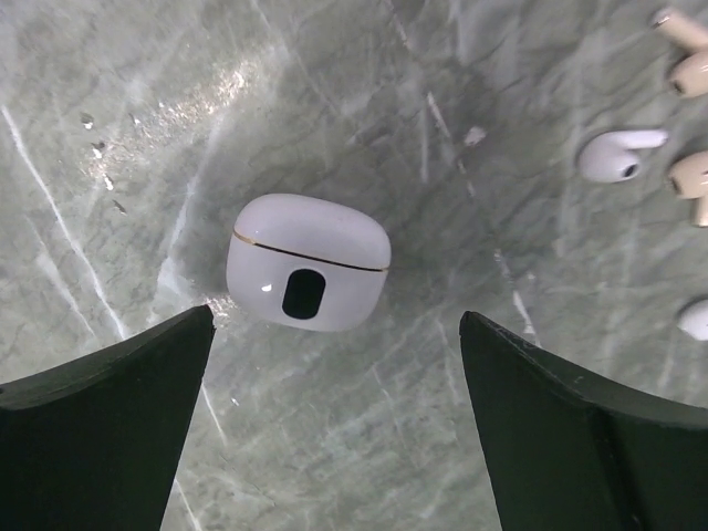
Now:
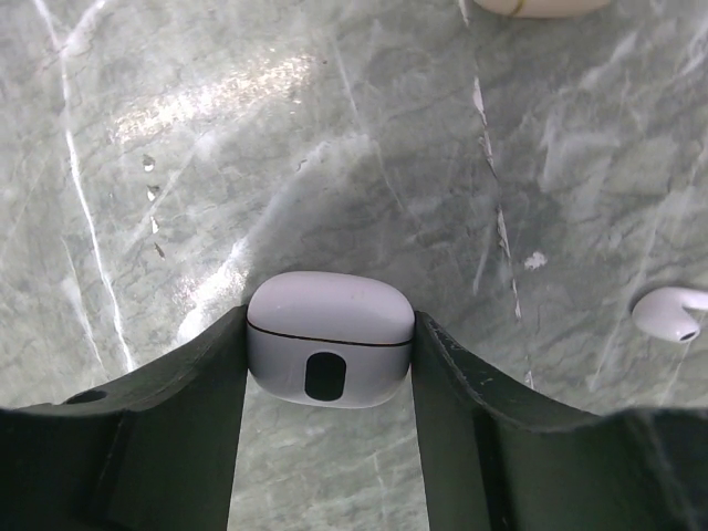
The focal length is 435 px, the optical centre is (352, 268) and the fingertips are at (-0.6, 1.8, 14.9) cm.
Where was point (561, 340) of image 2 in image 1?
[519, 210]
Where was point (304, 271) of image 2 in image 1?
[267, 195]
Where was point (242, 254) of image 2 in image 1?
[198, 193]
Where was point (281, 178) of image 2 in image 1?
[215, 107]
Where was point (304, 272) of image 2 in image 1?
[270, 196]
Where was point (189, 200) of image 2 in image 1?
[135, 149]
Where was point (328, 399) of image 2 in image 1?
[308, 317]
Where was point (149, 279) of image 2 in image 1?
[117, 237]
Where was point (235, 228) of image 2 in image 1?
[185, 167]
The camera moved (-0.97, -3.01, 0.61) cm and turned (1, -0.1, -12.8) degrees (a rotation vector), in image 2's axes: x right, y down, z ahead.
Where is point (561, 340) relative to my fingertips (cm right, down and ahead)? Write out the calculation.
Same point in image 1: (519, 210)
Lens distortion: small
With the camera's turn undone = (519, 210) rotated by (-1, 0.1, 12.8) degrees = (527, 256)
Parallax in y = 256 - 340 = -84 px
Pixels from centre = 256 - 268 = -12 px
Depth = (focal length · move down - pixels from centre · move ahead) / parallax = (435 · (-3.01) - (-12) · 0.61) / (-84) = (-1309.35 - (-7.32)) / (-84) = -1302.03 / (-84) = 15.5 cm
Right of the camera = (x - centre x) · depth / focal length = (561 - 352) · 15.5 / 435 = 7.4 cm
Down from the camera = (y - centre y) · depth / focal length = (340 - 268) · 15.5 / 435 = 2.6 cm
Offset = (right, down, depth) - fingertips = (7.4, 2.6, 15.5) - (-0.6, 1.8, 14.9) = (8.0, 0.8, 0.6) cm
Between the fingers? no
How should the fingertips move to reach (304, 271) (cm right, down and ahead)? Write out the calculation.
Same point in image 1: (267, 195)
Lens distortion: small
With the camera's turn undone = (267, 195) rotated by (-1, 0.1, 12.8) degrees = (285, 186)
Parallax in y = 186 - 271 = -85 px
Pixels from centre = 186 - 268 = -82 px
Depth = (focal length · move down - pixels from centre · move ahead) / parallax = (435 · (-3.01) - (-82) · 0.61) / (-85) = (-1309.35 - (-50.02)) / (-85) = -1259.33 / (-85) = 14.8 cm
Right of the camera = (x - centre x) · depth / focal length = (304 - 352) · 14.8 / 435 = -1.6 cm
Down from the camera = (y - centre y) · depth / focal length = (271 - 268) · 14.8 / 435 = 0.1 cm
Offset = (right, down, depth) - fingertips = (-1.6, 0.1, 14.8) - (-0.6, 1.8, 14.9) = (-1.0, -1.7, -0.1) cm
Between the fingers? maybe
